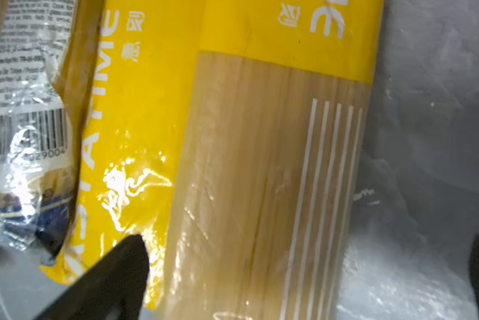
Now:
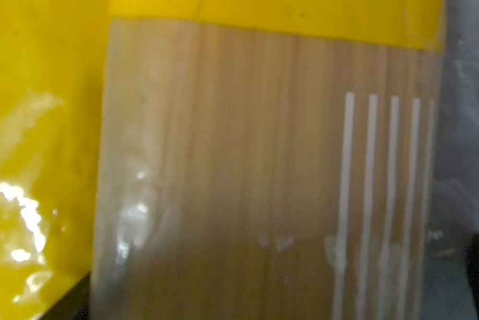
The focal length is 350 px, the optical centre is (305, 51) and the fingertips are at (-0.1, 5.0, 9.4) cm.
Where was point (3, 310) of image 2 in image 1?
[128, 202]
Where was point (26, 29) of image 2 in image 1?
[156, 54]
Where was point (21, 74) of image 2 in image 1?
[151, 77]
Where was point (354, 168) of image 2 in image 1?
[314, 136]
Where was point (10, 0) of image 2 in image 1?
[149, 38]
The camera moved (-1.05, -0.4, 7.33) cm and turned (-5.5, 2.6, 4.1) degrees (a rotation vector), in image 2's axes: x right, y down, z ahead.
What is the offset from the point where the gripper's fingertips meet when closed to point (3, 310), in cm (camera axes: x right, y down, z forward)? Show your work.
In image 1: (128, 202)
Lens distortion: small
Without the rotation = (128, 202) rotated by (5.5, -2.6, -4.1) degrees = (125, 179)
Parallax in y = 179 - 310 = -131 px
Pixels from centre = 179 - 51 = 128 px
Depth = (focal length * move down - pixels from centre * move ahead) / parallax = (350 * (-0.4) - 128 * 7.33) / (-131) = (-140 - 938.24) / (-131) = -1078.24 / (-131) = 8.2 cm
Right of the camera ~ -7.2 cm
Down from the camera ~ 5.7 cm
From the fingertips = (right, down, depth) - fingertips = (-7.2, 5.7, 8.2) - (-0.1, 5.0, 9.4) = (-7.1, 0.7, -1.2) cm
Between the fingers? no
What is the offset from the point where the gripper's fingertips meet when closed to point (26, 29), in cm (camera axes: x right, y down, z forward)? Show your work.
In image 1: (156, 54)
Lens distortion: small
Without the rotation = (156, 54) rotated by (5.5, -2.6, -4.1) degrees = (136, 32)
Parallax in x = 136 - 26 = 110 px
Pixels from centre = 136 - 305 = -169 px
Depth = (focal length * move right - pixels from centre * move ahead) / parallax = (350 * (-1.05) - (-169) * 7.33) / 110 = (-367.5 - (-1238.77)) / 110 = 871.27 / 110 = 7.9 cm
Right of the camera = (x - centre x) * depth / focal length = (26 - 305) * 7.9 / 350 = -6.3 cm
Down from the camera = (y - centre y) * depth / focal length = (29 - 51) * 7.9 / 350 = -0.5 cm
From the fingertips = (right, down, depth) - fingertips = (-6.3, -0.5, 7.9) - (-0.1, 5.0, 9.4) = (-6.2, -5.5, -1.5) cm
Between the fingers? no
